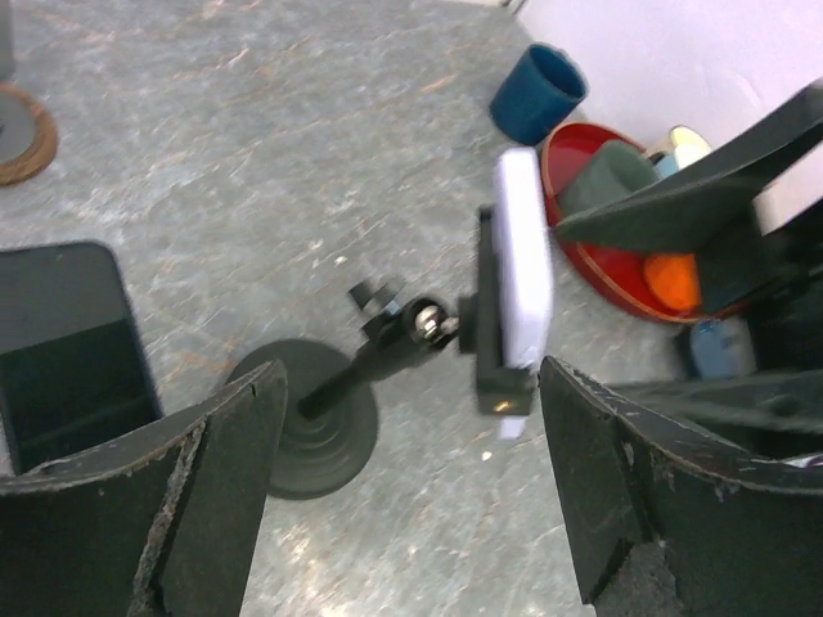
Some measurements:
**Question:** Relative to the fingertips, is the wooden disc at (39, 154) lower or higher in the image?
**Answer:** Higher.

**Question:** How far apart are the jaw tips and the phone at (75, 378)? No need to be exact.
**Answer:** 0.25 metres.

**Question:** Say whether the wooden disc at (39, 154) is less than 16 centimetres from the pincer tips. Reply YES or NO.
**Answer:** NO.

